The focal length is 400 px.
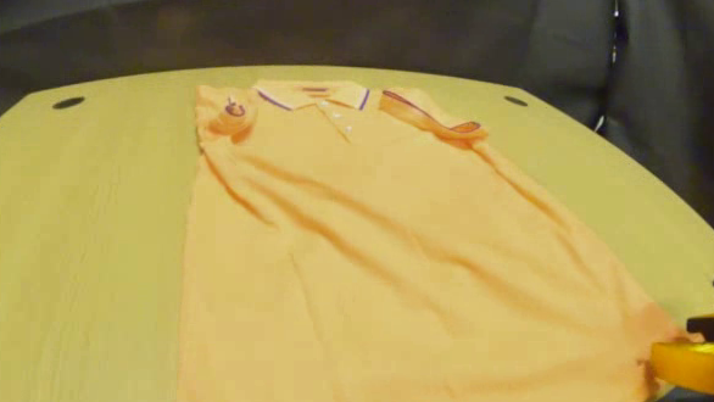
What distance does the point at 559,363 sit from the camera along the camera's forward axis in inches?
8.05

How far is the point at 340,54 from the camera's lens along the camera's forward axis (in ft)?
2.616

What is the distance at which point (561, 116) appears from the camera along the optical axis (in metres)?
0.795

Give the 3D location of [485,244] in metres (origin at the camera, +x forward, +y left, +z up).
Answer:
(0.303, -0.105, -0.036)

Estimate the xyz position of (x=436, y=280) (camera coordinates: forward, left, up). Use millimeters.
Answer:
(256, -55, -59)

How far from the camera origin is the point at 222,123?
386 millimetres

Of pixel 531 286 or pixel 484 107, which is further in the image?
pixel 484 107

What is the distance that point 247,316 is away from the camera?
20.2 centimetres

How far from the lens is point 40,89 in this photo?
2.061 feet

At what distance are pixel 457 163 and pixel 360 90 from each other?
0.832 ft

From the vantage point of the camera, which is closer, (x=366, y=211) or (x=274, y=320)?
(x=274, y=320)

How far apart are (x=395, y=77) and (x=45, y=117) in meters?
0.651

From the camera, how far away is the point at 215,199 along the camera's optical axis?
0.296 meters

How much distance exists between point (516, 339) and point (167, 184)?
0.304 meters

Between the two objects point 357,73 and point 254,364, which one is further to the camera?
point 357,73

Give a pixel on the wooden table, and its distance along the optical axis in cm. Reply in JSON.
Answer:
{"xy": [20, 303], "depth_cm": 16.6}

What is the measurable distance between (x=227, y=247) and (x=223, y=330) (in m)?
0.076

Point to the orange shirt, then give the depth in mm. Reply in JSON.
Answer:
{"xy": [372, 303], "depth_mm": 228}

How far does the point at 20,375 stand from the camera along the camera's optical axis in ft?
0.413
